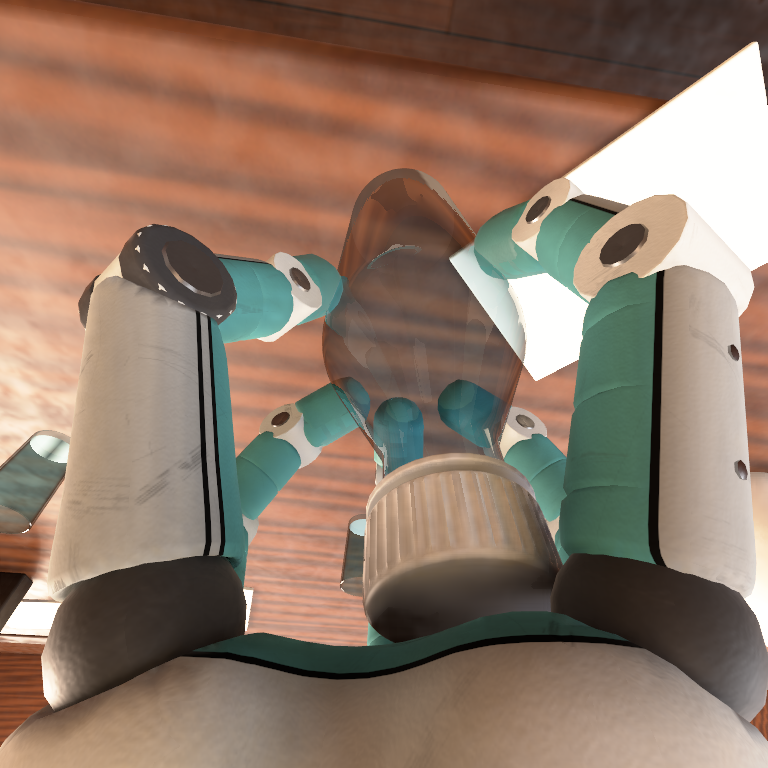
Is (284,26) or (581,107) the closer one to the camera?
(581,107)

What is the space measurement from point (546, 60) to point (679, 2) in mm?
267

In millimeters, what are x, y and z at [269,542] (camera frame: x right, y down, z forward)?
(-195, 271, 683)

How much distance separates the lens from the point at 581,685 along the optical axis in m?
0.03

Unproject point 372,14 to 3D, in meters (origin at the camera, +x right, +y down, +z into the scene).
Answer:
(-0.024, -0.777, 0.841)

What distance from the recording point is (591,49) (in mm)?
875

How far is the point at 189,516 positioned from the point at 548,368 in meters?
0.44

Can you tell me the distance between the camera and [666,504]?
0.133ft

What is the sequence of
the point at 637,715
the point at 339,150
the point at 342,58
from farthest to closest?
the point at 339,150
the point at 342,58
the point at 637,715

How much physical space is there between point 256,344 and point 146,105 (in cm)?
21.2

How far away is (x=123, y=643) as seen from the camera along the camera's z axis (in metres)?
0.04

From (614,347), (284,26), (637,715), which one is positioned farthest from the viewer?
(284,26)

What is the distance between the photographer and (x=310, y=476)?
56.7 cm

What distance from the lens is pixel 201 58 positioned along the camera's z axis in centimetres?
27.5

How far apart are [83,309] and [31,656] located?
499.6 cm

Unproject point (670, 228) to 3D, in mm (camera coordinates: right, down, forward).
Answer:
(39, -21, 54)

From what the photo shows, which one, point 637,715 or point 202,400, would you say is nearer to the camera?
point 637,715

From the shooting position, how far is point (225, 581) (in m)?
0.04

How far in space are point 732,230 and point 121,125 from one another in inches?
19.66

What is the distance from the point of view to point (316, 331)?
16.30 inches

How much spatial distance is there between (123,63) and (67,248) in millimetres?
167

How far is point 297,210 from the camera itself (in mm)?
338

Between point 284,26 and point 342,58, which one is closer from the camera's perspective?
point 342,58
